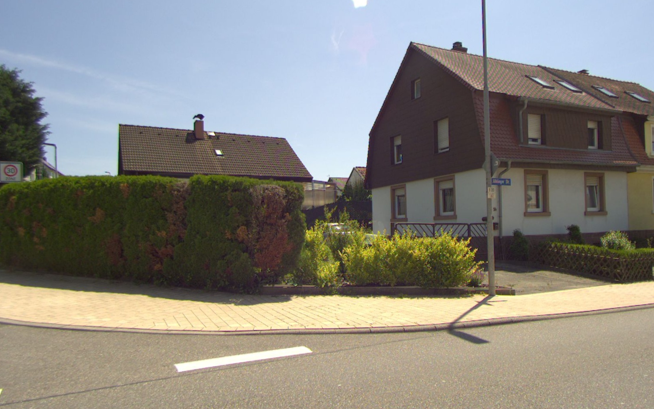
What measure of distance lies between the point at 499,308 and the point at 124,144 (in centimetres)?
2648

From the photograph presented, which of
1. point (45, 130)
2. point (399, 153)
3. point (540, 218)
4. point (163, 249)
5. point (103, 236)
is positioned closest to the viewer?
point (163, 249)

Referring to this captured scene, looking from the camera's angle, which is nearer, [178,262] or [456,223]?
[178,262]

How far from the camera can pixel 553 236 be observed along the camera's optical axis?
16064mm

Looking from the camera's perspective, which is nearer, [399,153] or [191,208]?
[191,208]

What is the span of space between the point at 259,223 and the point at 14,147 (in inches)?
1187

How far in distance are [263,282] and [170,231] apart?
2277 millimetres

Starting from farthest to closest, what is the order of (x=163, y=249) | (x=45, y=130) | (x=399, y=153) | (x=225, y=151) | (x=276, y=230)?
1. (x=45, y=130)
2. (x=225, y=151)
3. (x=399, y=153)
4. (x=163, y=249)
5. (x=276, y=230)

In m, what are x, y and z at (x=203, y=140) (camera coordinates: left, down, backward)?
(9.05, -4.48, -31.15)

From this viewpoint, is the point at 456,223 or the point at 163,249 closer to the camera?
the point at 163,249

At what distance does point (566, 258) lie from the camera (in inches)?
539

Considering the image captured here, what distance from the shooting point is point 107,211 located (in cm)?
969

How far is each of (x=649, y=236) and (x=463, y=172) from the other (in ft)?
29.2

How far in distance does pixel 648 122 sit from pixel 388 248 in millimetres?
18553

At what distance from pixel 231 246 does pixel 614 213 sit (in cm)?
1850

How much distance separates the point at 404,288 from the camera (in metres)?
9.43

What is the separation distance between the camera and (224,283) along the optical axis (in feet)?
28.9

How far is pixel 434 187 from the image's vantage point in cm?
1917

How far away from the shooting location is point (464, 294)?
906cm

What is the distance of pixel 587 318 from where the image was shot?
274 inches

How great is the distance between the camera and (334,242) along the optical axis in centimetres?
1085

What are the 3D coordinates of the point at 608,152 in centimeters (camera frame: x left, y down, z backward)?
(-1239, -218, -1895)

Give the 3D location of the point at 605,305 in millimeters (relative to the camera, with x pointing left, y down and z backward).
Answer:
(-5362, 1871, -8173)
